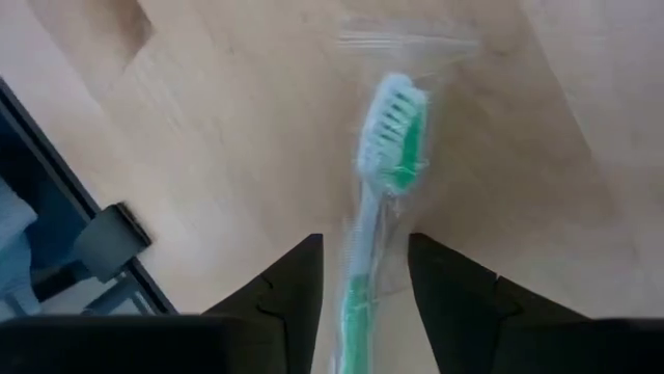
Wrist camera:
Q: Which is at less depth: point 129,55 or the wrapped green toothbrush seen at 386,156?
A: The wrapped green toothbrush seen at 386,156
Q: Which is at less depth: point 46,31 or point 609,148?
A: Point 609,148
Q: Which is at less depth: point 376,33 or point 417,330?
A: Point 376,33
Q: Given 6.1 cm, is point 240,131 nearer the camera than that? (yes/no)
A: No
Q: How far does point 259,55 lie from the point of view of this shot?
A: About 10.8 cm
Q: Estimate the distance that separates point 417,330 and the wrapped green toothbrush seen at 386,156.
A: About 7.2 cm
